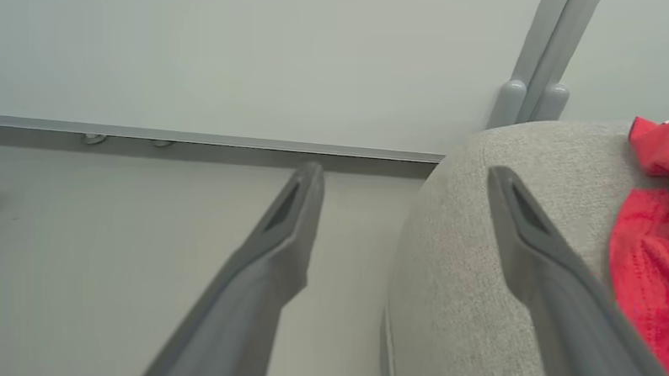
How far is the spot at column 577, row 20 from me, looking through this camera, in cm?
49.9

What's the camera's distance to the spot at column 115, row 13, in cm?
53.6

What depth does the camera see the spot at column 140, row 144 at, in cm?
76.9

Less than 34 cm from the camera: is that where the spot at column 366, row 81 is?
No

